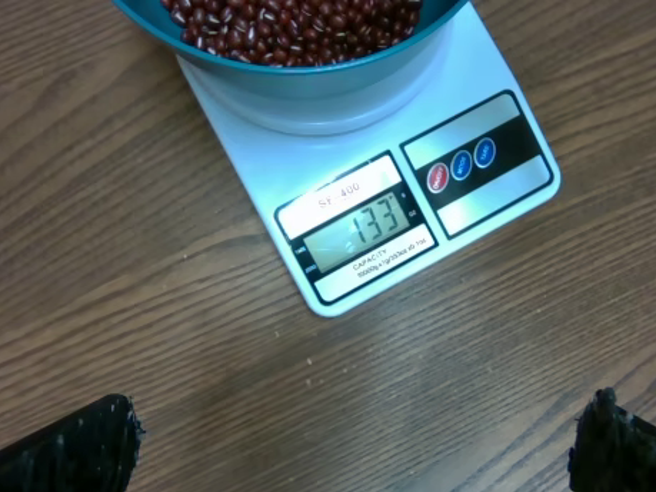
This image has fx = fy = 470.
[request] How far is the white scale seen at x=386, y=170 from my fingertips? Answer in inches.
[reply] About 6.4in.
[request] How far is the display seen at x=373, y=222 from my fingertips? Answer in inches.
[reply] About 6.0in.
